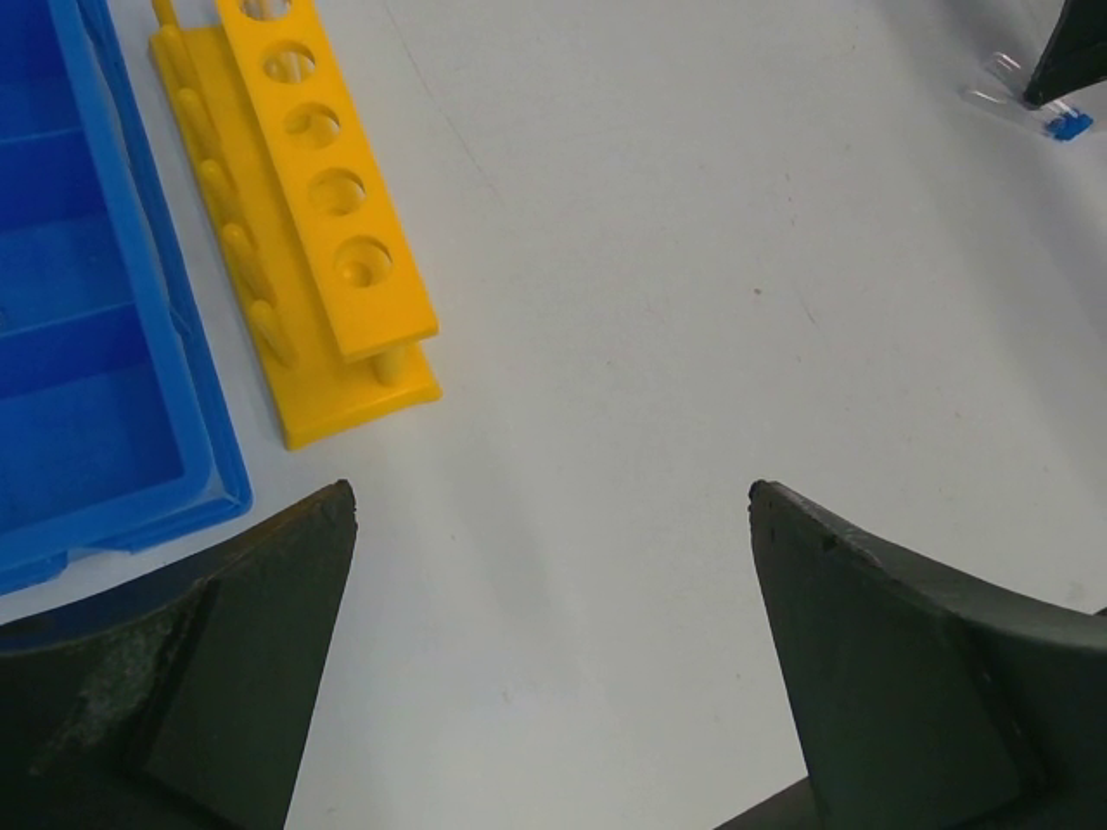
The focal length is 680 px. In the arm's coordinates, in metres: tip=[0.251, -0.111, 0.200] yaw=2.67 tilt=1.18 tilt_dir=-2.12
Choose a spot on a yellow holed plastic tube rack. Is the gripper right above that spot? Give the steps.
Yellow holed plastic tube rack: pixel (329, 286)
Going straight down, the gripper lands at: (484, 568)
Offset right in the image ≈ -0.067 m
Offset up in the image ≈ 0.096 m
Image right, in the arm's axes = (cos(yaw), sin(yaw)) = (cos(2.67), sin(2.67)) = (-0.891, 0.454)
Image up, in the arm's axes = (-sin(yaw), cos(yaw)) = (-0.454, -0.891)
Move = offset right × image right + offset up × image up = -0.067 × (-0.891, 0.454) + 0.096 × (-0.454, -0.891) = (0.016, -0.116) m
Target = tip + move = (0.251, -0.111) + (0.016, -0.116) = (0.267, -0.227) m
Distance to move = √(0.016² + (-0.116)²) = 0.117 m
Lined up (within 0.02 m)? 0.117 ≥ 0.02, so no
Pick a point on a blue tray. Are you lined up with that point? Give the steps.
Blue tray: pixel (121, 457)
Going straight down, the gripper lands at: (484, 568)
Offset right in the image ≈ -0.166 m
Offset up in the image ≈ 0.048 m
Image right, in the arm's axes = (cos(yaw), sin(yaw)) = (cos(2.67), sin(2.67)) = (-0.891, 0.454)
Image up, in the arm's axes = (-sin(yaw), cos(yaw)) = (-0.454, -0.891)
Move = offset right × image right + offset up × image up = -0.166 × (-0.891, 0.454) + 0.048 × (-0.454, -0.891) = (0.126, -0.118) m
Target = tip + move = (0.251, -0.111) + (0.126, -0.118) = (0.377, -0.229) m
Distance to move = √(0.126² + (-0.118)²) = 0.173 m
Lined up (within 0.02 m)? 0.173 ≥ 0.02, so no
